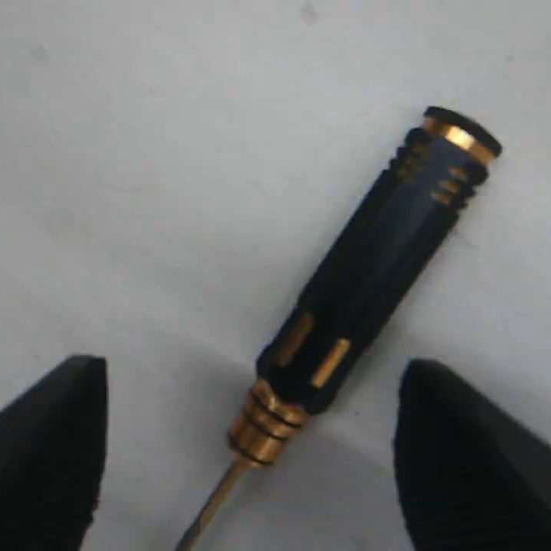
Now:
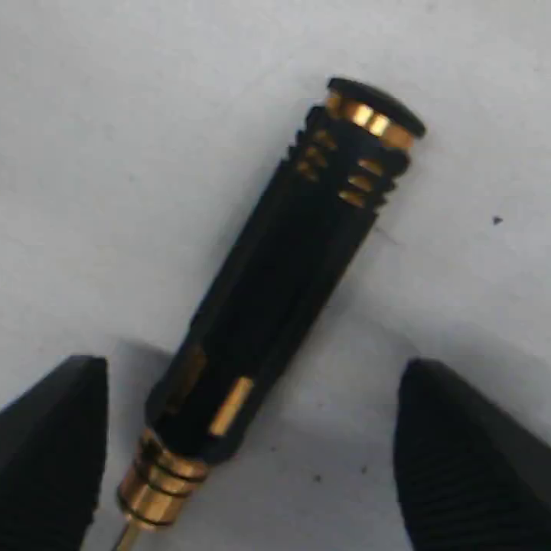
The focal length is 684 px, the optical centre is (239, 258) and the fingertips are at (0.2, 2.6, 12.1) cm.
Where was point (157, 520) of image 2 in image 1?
[260, 459]
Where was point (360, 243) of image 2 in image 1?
[445, 236]
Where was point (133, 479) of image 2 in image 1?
[242, 422]
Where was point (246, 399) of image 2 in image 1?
[343, 359]
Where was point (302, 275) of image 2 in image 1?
[396, 258]
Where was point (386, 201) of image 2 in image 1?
[467, 205]
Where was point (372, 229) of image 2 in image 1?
[453, 229]
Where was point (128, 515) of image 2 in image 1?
[236, 453]
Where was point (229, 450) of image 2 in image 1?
[325, 402]
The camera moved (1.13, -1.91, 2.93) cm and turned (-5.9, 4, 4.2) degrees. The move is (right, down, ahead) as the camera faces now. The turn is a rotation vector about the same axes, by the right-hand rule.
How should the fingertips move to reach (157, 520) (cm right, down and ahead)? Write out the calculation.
Match in image 1: (260, 459)
Lens distortion: small
Without the rotation = (260, 459) rotated by (5.9, -4, -4.2) degrees = (224, 384)
Parallax in y = 384 - 520 = -136 px
Pixels from centre = 384 - 258 = 126 px
Depth = (focal length * move down - pixels from centre * move ahead) / parallax = (684 * (-1.91) - 126 * 2.93) / (-136) = (-1306.44 - 369.18) / (-136) = -1675.62 / (-136) = 12.3 cm
Right of the camera = (x - centre x) * depth / focal length = (157 - 239) * 12.3 / 684 = -1.5 cm
Down from the camera = (y - centre y) * depth / focal length = (520 - 258) * 12.3 / 684 = 4.7 cm
Offset = (right, down, depth) - fingertips = (-1.5, 4.7, 12.3) - (0.2, 2.6, 12.1) = (-1.7, 2.1, 0.2) cm
Between the fingers? no
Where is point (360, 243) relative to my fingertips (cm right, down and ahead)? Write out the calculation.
Match in image 1: (445, 236)
Lens distortion: small
Without the rotation = (445, 236) rotated by (5.9, -4, -4.2) degrees = (391, 153)
Parallax in y = 153 - 243 = -90 px
Pixels from centre = 153 - 258 = -105 px
Depth = (focal length * move down - pixels from centre * move ahead) / parallax = (684 * (-1.91) - (-105) * 2.93) / (-90) = (-1306.44 - (-307.65)) / (-90) = -998.79 / (-90) = 11.1 cm
Right of the camera = (x - centre x) * depth / focal length = (360 - 239) * 11.1 / 684 = 2.0 cm
Down from the camera = (y - centre y) * depth / focal length = (243 - 258) * 11.1 / 684 = -0.2 cm
Offset = (right, down, depth) - fingertips = (2.0, -0.2, 11.1) - (0.2, 2.6, 12.1) = (1.8, -2.8, -1.0) cm
Between the fingers? no
